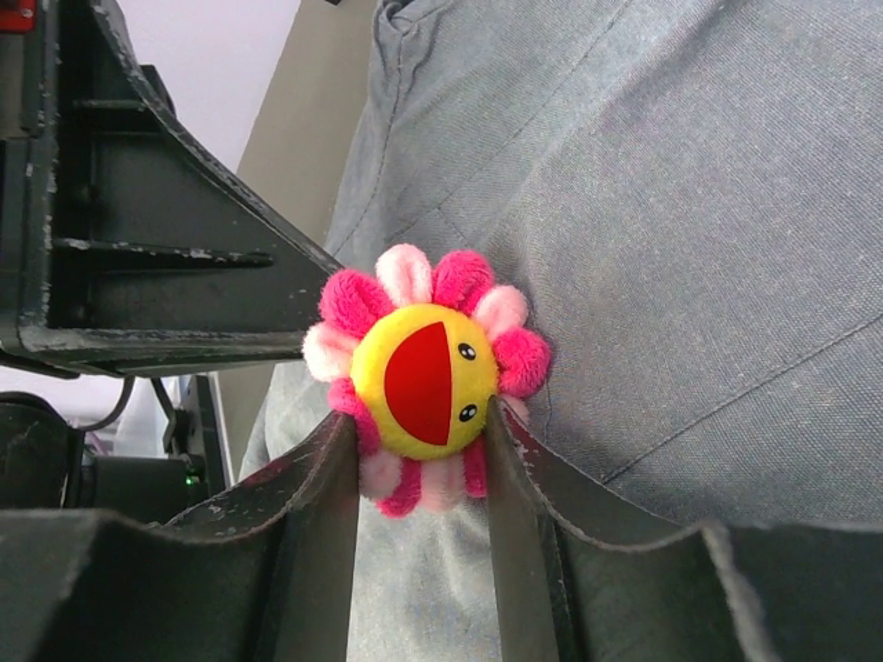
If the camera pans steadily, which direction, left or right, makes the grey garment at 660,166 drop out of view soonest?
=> left
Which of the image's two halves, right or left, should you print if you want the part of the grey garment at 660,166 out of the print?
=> left
